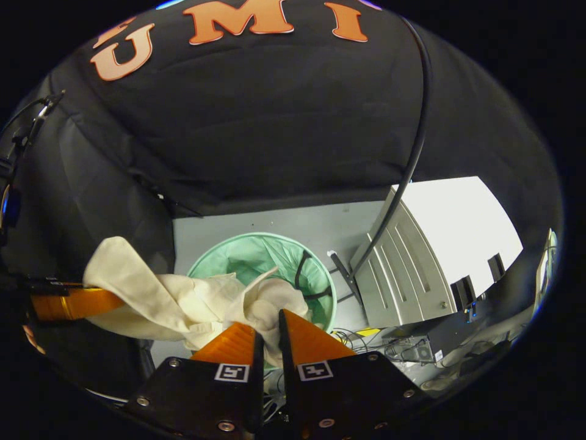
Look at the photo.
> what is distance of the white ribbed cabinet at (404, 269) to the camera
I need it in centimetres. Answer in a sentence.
The picture puts the white ribbed cabinet at (404, 269) at a depth of 47.7cm.
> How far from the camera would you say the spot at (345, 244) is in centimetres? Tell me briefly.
From the lens, the spot at (345, 244) is about 96.5cm away.
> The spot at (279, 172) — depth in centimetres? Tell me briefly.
The spot at (279, 172) is at a depth of 84.7cm.
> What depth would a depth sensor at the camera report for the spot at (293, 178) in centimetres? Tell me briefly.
The camera is separated from the spot at (293, 178) by 88.4cm.
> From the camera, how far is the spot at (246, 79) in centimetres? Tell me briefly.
The spot at (246, 79) appears at a camera distance of 49.4cm.
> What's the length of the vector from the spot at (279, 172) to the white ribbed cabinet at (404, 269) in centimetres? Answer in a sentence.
The estimated distance from the white ribbed cabinet at (404, 269) to the spot at (279, 172) is 66.2cm.
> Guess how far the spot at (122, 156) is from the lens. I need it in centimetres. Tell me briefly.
Measured from the camera, the spot at (122, 156) is 59.4cm away.
